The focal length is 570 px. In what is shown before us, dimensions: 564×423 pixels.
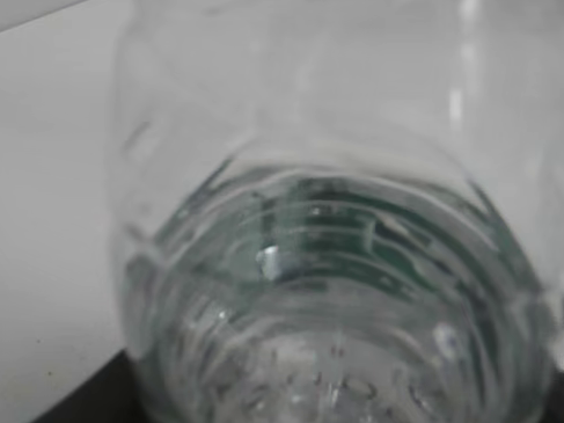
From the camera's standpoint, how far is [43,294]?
204 millimetres

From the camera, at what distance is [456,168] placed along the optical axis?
0.290 m

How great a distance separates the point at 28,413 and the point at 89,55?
31.0 cm

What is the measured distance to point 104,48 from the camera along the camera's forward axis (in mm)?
430

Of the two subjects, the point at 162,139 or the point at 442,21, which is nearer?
the point at 162,139

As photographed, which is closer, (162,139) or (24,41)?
(162,139)

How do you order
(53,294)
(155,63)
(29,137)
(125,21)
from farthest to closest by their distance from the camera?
1. (125,21)
2. (155,63)
3. (29,137)
4. (53,294)

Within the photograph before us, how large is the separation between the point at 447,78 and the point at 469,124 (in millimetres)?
69

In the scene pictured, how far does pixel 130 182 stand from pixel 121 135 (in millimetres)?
49

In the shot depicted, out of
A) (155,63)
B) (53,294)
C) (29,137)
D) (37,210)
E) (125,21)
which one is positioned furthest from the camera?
(125,21)

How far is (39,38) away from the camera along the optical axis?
0.444 meters

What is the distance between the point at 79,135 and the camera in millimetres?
307

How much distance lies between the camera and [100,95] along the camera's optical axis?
354mm

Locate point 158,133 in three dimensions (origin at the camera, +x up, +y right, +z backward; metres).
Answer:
(0.043, -0.068, -0.315)

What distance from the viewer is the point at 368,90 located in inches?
14.50

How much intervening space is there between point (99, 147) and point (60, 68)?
0.126m

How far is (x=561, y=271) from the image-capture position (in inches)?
8.56

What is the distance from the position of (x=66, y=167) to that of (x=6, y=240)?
58mm

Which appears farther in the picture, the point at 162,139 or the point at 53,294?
the point at 162,139

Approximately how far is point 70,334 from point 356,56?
0.301m

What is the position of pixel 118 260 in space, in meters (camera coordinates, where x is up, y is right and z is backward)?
(-0.019, -0.064, -0.230)

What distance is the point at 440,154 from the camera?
300mm

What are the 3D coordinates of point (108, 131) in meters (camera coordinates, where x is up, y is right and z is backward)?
(0.044, -0.094, -0.315)
